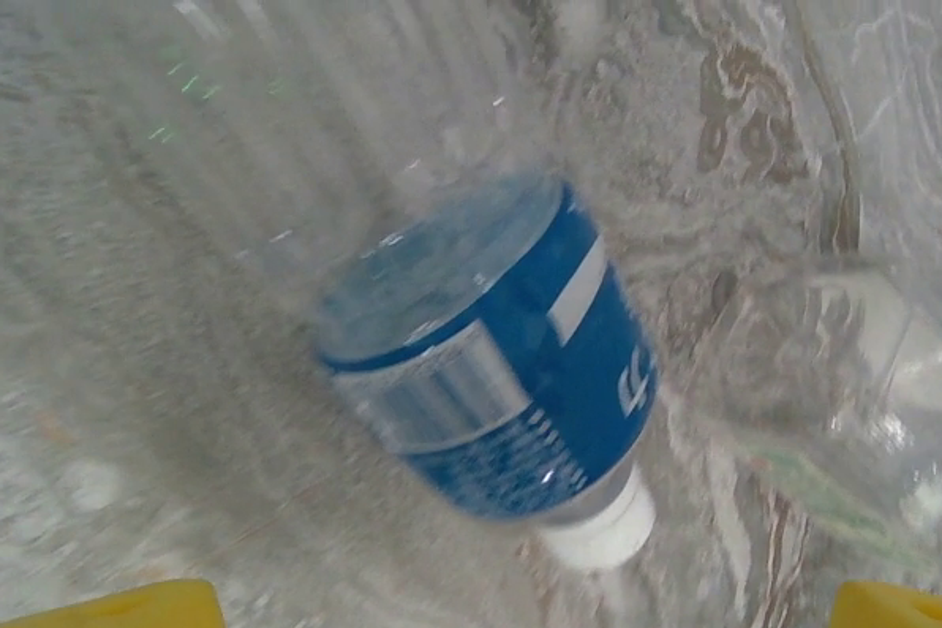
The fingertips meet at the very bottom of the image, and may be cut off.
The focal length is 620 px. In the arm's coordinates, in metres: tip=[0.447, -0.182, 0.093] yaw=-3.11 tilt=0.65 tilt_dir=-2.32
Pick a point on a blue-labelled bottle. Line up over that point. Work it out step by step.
Blue-labelled bottle: at (490, 380)
Where the gripper would land: (386, 519)
Gap right in the image ~ -0.001 m
Gap up in the image ~ 0.035 m
Image right, in the arm's axes = (cos(yaw), sin(yaw)) = (cos(-3.11), sin(-3.11)) = (-1.000, -0.032)
Image up, in the arm's axes = (-sin(yaw), cos(yaw)) = (0.032, -1.000)
Move = gap right * image right + gap up * image up = -0.001 * (-1.000, -0.032) + 0.035 * (0.032, -1.000) = (0.002, -0.035) m
New position = tip + move = (0.447, -0.182) + (0.002, -0.035) = (0.449, -0.217) m
Distance to move = sqrt(0.002**2 + (-0.035)**2) = 0.035 m
Lined up before moving (within 0.02 m)? 0.035 >= 0.02, so no
